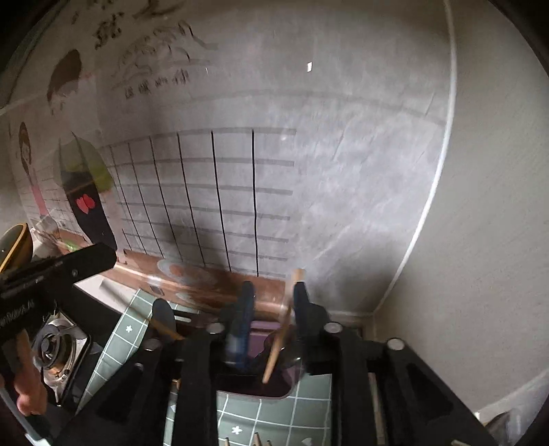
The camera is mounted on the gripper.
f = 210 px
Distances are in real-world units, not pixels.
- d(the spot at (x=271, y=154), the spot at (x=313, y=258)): 13 cm
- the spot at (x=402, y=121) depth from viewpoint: 14 cm
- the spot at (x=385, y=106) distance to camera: 14 cm
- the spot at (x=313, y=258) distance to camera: 25 cm
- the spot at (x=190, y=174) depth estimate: 21 cm
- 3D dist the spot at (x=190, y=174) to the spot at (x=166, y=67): 12 cm
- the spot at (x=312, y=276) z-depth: 27 cm
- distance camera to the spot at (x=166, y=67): 14 cm
